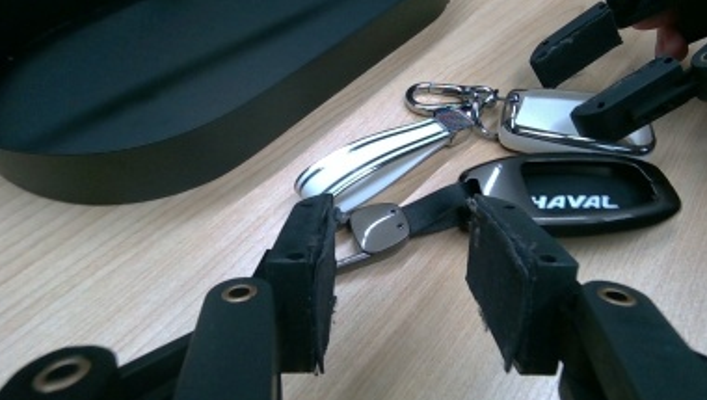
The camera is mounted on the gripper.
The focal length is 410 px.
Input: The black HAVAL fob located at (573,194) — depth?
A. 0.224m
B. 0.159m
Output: B. 0.159m
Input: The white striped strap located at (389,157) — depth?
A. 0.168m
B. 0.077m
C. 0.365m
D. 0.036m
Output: A. 0.168m
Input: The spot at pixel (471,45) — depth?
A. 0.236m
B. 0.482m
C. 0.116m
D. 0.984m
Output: A. 0.236m
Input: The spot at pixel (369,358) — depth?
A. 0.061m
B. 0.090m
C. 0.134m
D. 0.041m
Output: C. 0.134m
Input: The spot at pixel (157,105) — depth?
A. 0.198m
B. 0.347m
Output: A. 0.198m
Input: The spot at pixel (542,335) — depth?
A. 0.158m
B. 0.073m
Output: B. 0.073m
